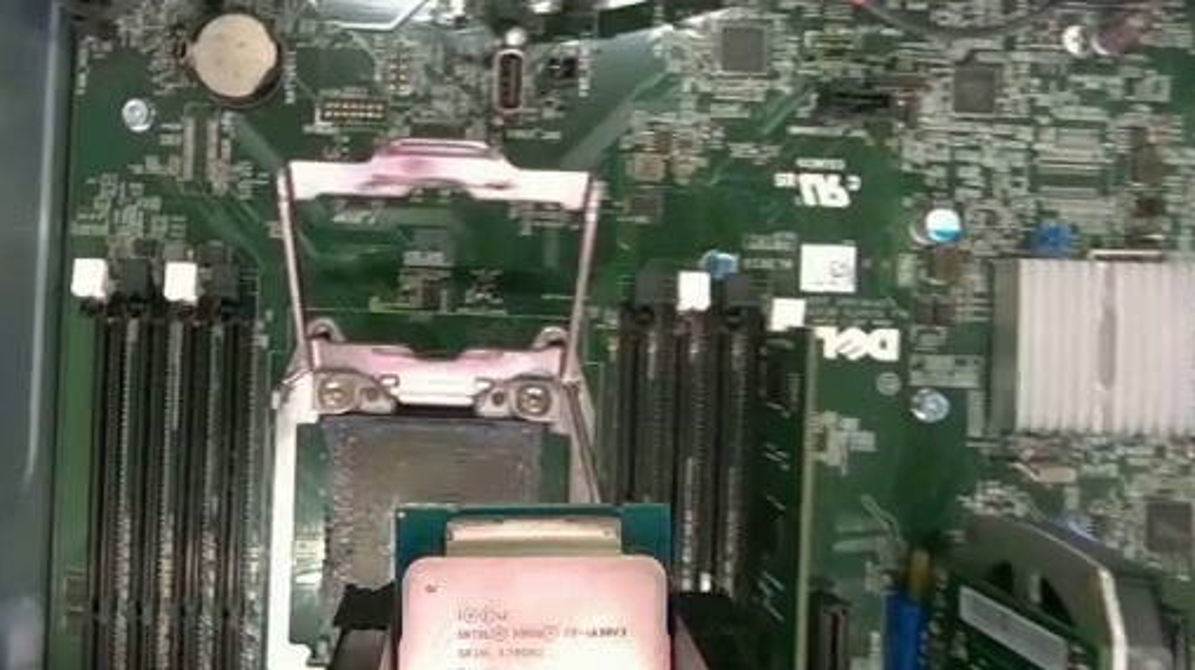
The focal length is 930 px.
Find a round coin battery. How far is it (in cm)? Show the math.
Position in the image: (231, 52)
Edges: (208, 22), (266, 95)
Apparent size = sqrt((266 - 208)**2 + (95 - 22)**2) = 93 px
True size ~ 2.2 cm
Distance from the camera = focal length * true size / apparent size = 930 * 2.2 / 93 = 22.0 cm
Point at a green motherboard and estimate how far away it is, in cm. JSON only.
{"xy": [838, 236], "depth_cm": 23.1}
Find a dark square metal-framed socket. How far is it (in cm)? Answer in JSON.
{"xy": [403, 461], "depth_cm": 22.3}
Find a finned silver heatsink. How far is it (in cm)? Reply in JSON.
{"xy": [1109, 346], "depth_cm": 22.2}
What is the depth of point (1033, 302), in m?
0.221
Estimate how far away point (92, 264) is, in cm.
20.9
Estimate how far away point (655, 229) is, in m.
0.230
